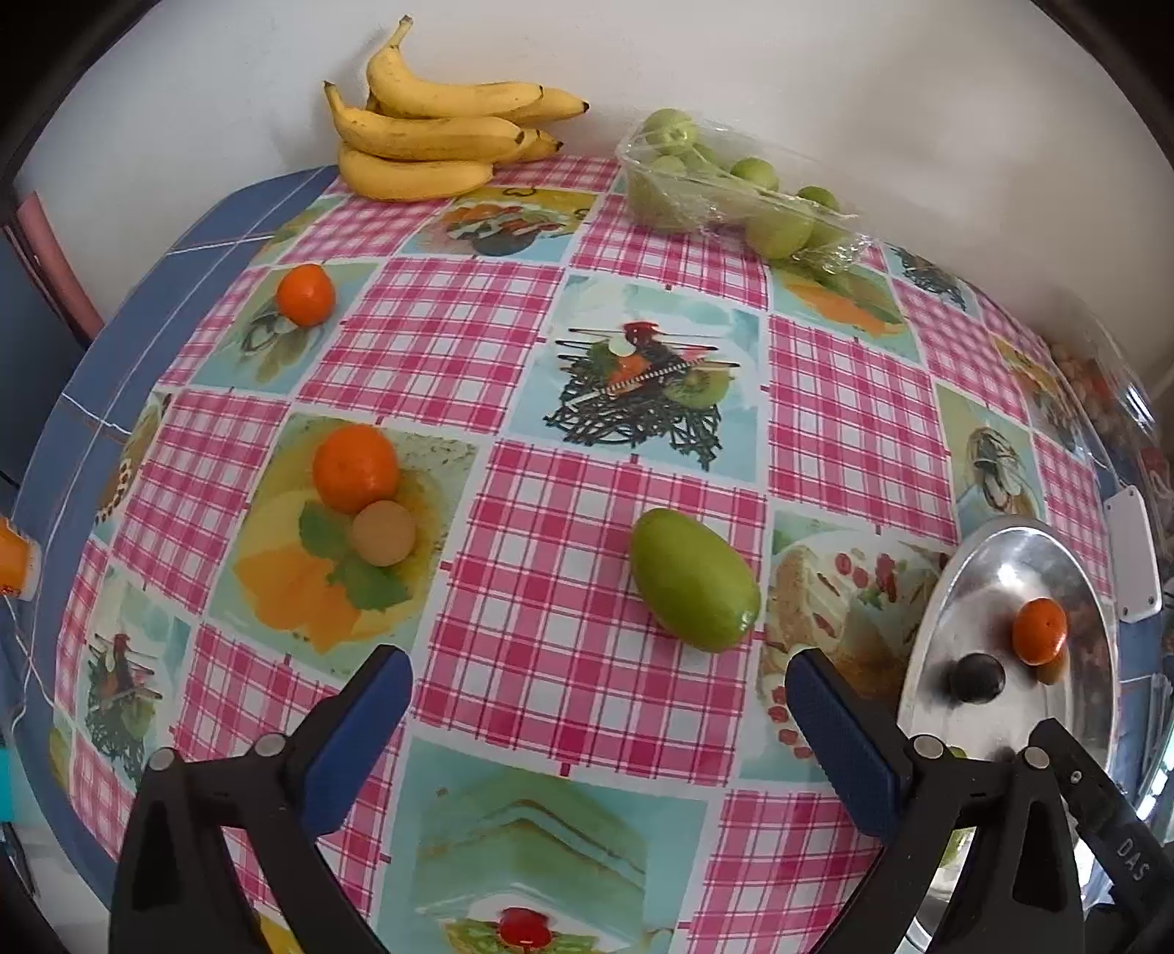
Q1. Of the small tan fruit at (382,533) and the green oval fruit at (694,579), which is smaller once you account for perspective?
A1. The small tan fruit.

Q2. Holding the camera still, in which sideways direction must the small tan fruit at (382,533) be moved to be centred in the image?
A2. Right.

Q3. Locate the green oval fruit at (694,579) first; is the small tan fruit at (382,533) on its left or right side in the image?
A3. Left.

